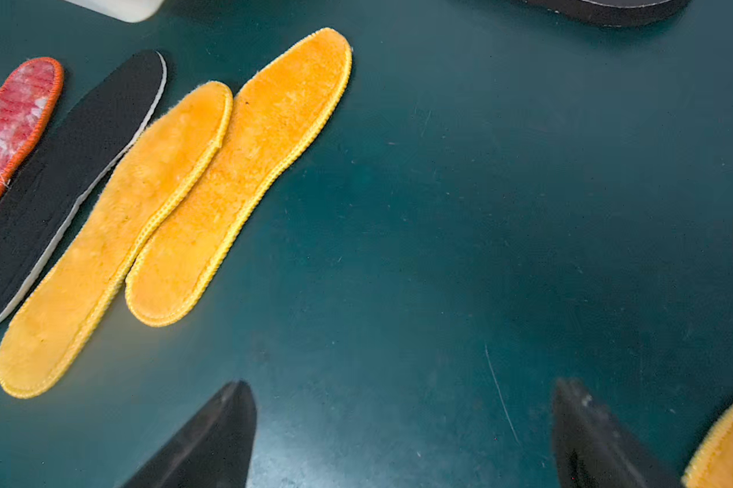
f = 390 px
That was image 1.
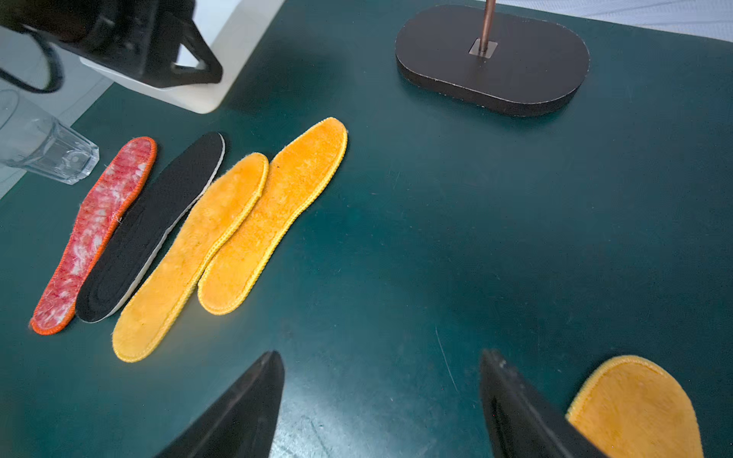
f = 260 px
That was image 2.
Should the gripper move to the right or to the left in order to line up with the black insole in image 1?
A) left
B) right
A
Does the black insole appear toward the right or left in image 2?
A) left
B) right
A
